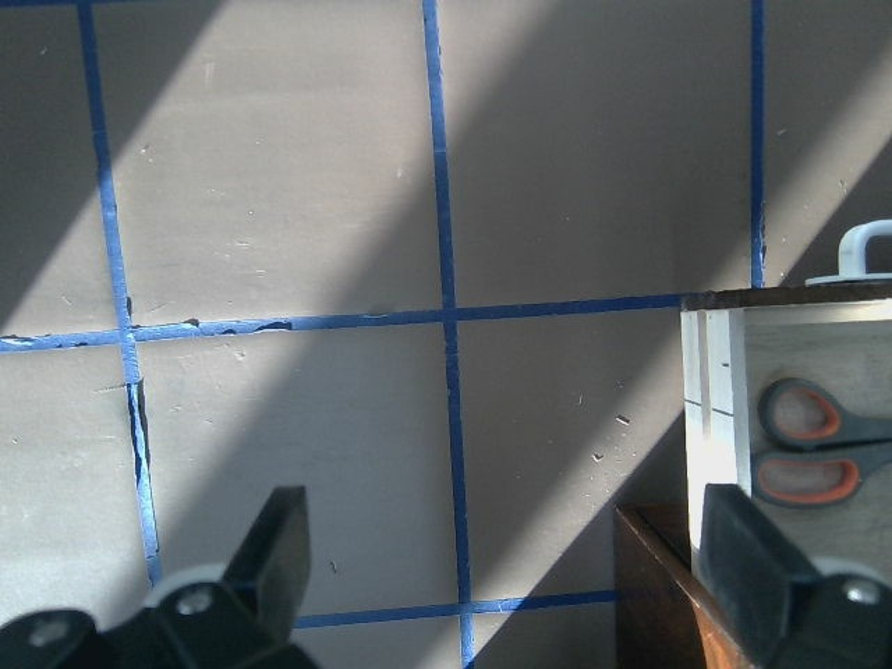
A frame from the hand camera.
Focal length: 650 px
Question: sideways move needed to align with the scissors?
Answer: Roughly 8.4 in to the right for the scissors.

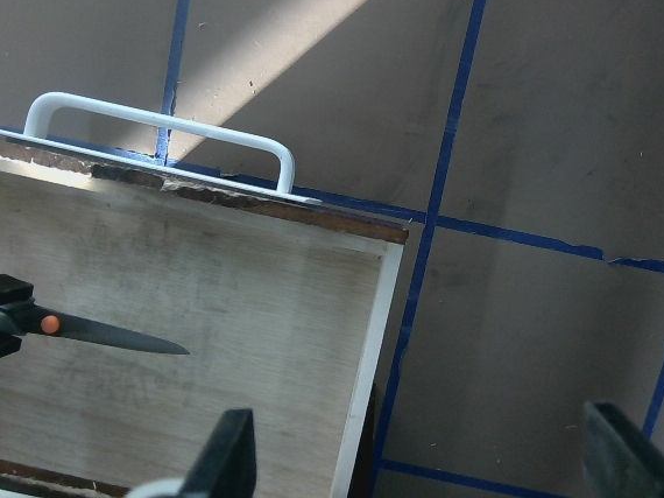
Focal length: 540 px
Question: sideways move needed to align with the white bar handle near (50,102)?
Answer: Roughly 8.2 in to the left for the white bar handle near (50,102).

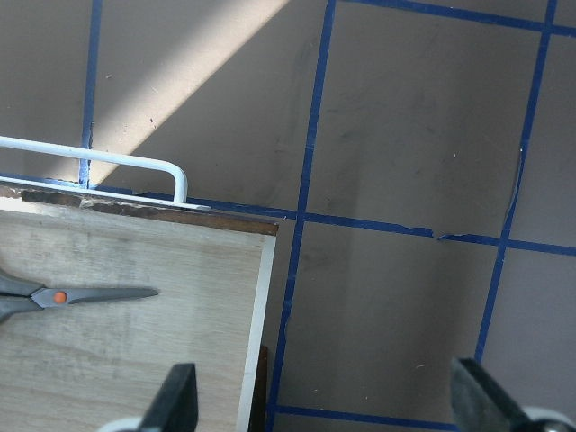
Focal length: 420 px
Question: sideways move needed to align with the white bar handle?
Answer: Roughly 8.8 in to the left for the white bar handle.

